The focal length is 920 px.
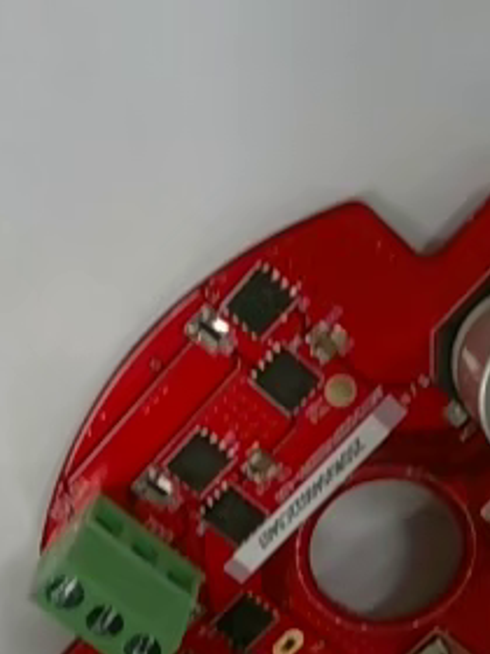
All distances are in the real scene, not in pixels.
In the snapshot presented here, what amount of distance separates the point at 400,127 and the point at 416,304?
1.8 cm

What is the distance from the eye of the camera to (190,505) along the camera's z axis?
0.10 metres

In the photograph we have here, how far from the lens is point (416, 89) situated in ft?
0.32

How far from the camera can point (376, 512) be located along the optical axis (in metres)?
0.11

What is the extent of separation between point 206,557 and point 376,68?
56mm

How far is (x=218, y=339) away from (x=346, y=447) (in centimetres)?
1.9

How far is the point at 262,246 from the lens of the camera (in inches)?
3.90

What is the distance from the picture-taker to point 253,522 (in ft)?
0.34

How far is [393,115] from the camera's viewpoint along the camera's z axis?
9.8 centimetres

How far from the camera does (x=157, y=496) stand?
103 mm

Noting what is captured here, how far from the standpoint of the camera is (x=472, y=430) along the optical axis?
10.2 centimetres

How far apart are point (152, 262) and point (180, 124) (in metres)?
0.01

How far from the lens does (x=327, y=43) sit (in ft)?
0.31

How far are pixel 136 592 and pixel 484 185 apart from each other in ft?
0.19

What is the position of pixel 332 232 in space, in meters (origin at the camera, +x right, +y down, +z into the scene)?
(0.009, -0.010, 0.098)

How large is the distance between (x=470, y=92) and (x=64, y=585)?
2.60 inches

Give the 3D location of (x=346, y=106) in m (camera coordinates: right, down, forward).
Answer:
(0.010, -0.022, 0.097)

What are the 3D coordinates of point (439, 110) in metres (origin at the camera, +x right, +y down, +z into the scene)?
(0.020, -0.022, 0.098)
